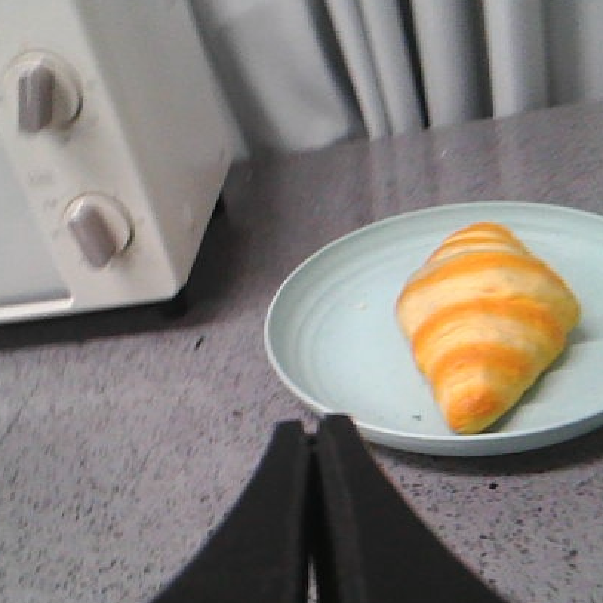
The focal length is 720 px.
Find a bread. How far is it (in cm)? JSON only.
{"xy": [488, 316], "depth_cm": 31.3}
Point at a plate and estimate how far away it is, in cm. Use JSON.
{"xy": [337, 345], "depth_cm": 37.8}
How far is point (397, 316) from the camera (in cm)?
35.2
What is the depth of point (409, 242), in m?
0.44
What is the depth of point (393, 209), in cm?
51.7
